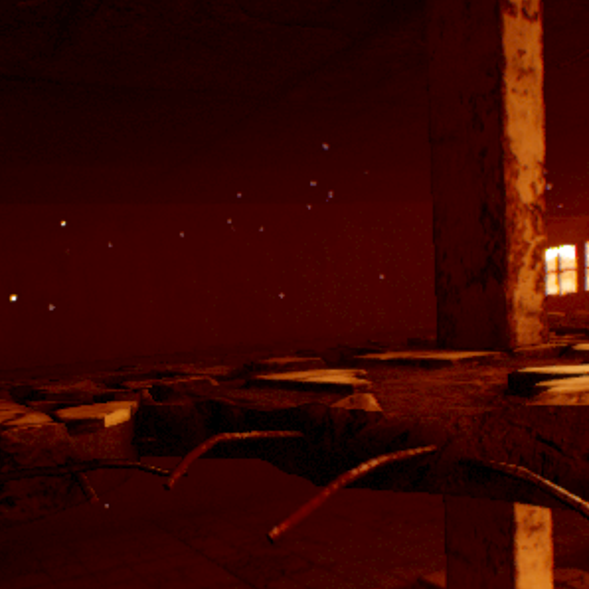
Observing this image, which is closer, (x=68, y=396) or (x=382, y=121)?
(x=68, y=396)

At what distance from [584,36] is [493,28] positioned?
8.87ft

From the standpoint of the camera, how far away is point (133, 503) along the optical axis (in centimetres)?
1072

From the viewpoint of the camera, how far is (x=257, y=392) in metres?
3.21

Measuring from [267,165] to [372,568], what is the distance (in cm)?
586

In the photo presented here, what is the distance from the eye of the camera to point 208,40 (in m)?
5.58

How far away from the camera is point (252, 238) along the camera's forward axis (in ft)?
41.4

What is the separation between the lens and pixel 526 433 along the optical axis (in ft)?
7.01

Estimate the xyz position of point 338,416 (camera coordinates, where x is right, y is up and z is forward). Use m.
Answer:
(0.15, -0.47, 2.44)

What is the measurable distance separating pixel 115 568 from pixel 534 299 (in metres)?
6.74

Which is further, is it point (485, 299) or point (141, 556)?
point (141, 556)

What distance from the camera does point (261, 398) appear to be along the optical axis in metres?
3.02

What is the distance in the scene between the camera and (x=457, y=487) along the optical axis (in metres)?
2.14

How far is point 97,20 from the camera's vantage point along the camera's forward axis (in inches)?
196

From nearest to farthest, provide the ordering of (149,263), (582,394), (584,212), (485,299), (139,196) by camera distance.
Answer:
(582,394), (485,299), (139,196), (149,263), (584,212)

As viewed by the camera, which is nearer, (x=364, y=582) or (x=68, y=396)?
(x=68, y=396)

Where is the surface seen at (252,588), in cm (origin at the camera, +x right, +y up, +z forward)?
(-53, -378, 770)

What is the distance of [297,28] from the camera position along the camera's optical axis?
222 inches

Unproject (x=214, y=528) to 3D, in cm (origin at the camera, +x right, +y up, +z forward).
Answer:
(-134, -398, 1019)

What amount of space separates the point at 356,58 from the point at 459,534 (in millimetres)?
4230

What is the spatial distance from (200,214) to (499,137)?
8019 mm

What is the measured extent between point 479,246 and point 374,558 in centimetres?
565

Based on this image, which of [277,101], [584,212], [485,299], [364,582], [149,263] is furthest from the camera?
[584,212]
